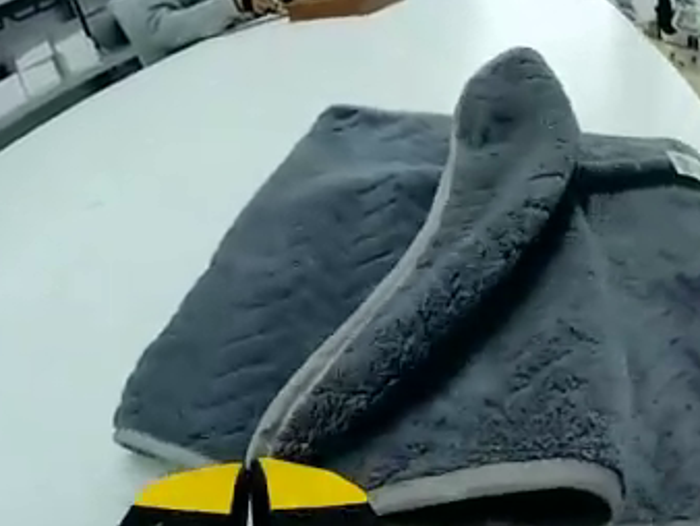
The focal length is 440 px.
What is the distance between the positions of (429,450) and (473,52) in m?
0.621

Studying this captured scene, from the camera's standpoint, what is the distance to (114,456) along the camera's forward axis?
0.541 ft

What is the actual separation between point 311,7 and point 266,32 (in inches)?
6.35

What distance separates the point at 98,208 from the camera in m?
0.365

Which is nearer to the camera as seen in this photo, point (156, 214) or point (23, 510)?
point (23, 510)

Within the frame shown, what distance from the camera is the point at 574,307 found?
155 millimetres

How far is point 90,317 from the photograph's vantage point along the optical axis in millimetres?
244

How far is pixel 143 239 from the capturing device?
307 millimetres

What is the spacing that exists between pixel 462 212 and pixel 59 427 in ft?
0.732

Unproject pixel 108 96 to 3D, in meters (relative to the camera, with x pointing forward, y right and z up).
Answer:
(0.821, -0.519, 0.383)

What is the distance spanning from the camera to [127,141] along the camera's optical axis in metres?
0.507

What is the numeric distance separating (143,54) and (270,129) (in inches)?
48.78

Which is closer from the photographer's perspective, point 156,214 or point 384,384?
point 384,384

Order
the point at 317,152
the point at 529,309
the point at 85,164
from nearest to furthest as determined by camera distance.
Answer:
the point at 529,309 < the point at 317,152 < the point at 85,164

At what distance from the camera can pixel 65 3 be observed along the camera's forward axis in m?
2.012

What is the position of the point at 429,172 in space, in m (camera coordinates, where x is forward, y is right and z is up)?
(0.277, 0.053, 0.057)

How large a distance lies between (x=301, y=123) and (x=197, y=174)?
0.127 m

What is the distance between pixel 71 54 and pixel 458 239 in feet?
8.399

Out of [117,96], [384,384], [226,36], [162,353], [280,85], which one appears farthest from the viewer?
[226,36]

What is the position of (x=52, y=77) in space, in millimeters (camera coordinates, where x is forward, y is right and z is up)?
(1808, -1535, 1037)

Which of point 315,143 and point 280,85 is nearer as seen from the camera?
point 315,143

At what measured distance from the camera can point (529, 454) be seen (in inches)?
4.44

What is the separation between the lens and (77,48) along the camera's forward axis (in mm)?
1893
